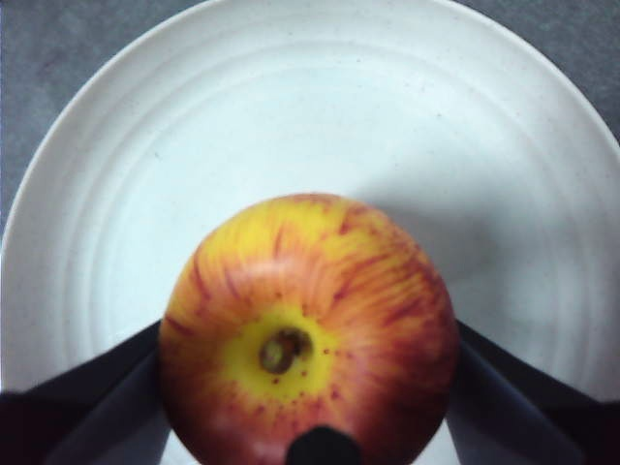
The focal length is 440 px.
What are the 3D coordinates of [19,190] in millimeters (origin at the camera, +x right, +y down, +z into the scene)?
(-100, -14, 147)

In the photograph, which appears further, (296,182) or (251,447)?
(296,182)

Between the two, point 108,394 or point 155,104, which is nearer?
point 108,394

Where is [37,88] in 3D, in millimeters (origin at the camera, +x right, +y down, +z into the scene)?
(-116, -59, 182)

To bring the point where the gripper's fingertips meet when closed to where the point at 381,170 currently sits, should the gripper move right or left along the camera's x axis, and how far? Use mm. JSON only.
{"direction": "right", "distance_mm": 22}

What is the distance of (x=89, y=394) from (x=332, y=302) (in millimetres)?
46

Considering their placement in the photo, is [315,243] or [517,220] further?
[517,220]

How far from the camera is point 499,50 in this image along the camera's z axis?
0.133 m

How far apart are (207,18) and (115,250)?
0.284ft

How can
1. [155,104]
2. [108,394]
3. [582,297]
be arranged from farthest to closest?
1. [155,104]
2. [582,297]
3. [108,394]

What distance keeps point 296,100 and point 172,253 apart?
0.071 m

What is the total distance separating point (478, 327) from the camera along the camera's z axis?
0.456ft

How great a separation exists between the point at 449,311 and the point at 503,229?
0.212ft

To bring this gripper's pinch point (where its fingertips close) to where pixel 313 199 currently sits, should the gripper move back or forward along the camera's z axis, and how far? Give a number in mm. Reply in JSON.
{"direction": "back", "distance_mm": 41}

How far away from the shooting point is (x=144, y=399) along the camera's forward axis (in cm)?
9.4

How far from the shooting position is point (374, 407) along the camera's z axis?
3.10 inches

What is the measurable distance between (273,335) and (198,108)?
0.101 meters

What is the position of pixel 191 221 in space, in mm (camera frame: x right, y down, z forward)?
(-46, -4, 159)

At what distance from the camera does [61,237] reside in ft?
0.508

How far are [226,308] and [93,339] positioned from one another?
0.095m

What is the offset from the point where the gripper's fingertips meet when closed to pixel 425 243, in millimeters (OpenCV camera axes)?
(36, -22, 13)

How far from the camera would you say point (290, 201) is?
9.2cm

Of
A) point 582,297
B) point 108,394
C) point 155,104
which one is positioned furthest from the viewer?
point 155,104

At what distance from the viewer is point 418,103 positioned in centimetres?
14.7

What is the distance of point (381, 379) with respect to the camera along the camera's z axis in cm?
7.9

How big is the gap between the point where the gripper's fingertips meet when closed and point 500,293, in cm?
5.9

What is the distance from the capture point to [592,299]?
134mm
